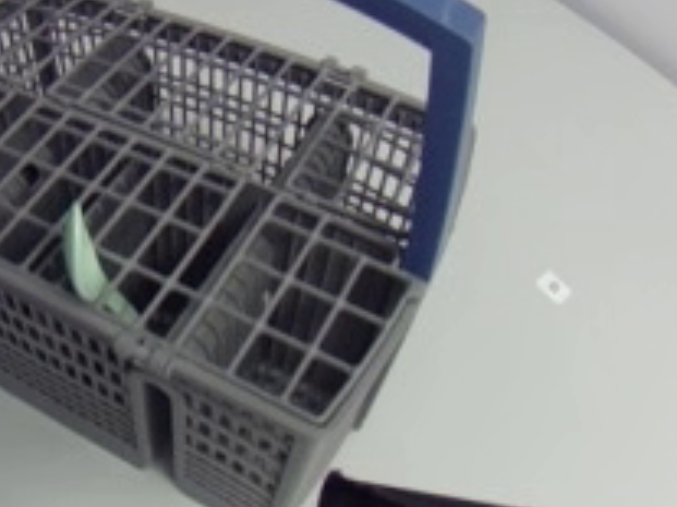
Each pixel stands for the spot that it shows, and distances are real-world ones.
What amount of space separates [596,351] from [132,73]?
271 mm

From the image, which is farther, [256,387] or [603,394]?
[603,394]

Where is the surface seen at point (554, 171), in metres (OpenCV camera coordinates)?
(0.140, -0.052, 0.462)

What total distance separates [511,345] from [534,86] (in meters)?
0.220

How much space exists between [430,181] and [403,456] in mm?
163

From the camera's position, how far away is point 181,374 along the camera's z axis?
0.669 ft

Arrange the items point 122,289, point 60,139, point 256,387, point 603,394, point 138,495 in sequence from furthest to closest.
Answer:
point 603,394 → point 138,495 → point 60,139 → point 122,289 → point 256,387

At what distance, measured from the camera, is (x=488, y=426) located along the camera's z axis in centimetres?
34.5

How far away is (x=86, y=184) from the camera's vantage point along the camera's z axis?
0.787 ft

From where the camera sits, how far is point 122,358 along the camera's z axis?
0.747 feet

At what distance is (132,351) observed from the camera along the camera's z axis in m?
0.204

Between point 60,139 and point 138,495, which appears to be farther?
point 138,495

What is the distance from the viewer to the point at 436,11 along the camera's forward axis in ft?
0.572

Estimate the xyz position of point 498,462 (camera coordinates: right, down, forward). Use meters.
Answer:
(0.079, 0.094, 0.335)

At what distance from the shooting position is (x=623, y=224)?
44.6 cm

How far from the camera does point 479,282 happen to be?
1.301ft

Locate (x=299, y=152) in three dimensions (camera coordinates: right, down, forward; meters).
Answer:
(-0.013, -0.036, 0.263)

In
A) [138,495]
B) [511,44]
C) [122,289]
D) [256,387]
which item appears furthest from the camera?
[511,44]

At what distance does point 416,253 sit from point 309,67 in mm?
105

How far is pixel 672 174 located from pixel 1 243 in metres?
0.437

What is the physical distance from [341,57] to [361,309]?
314 mm

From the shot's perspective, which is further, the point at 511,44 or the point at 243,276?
the point at 511,44

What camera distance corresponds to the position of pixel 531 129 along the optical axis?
1.592ft
